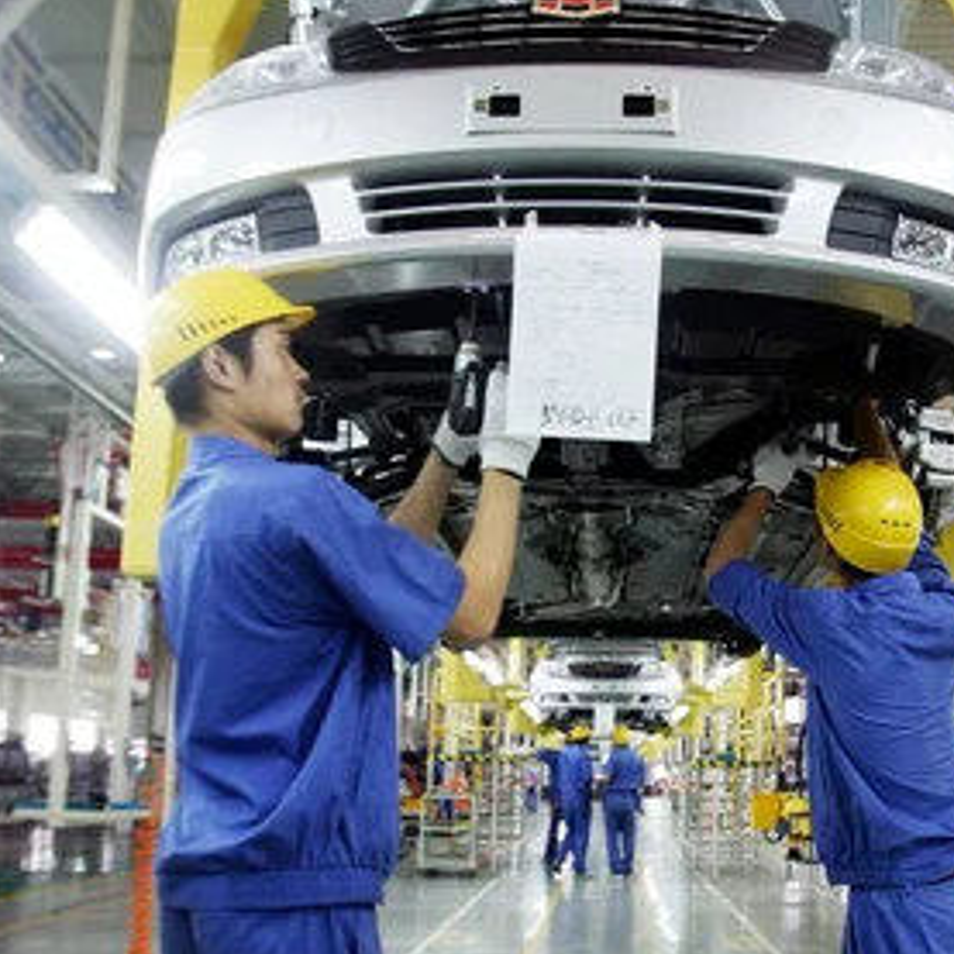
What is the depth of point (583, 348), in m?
1.676
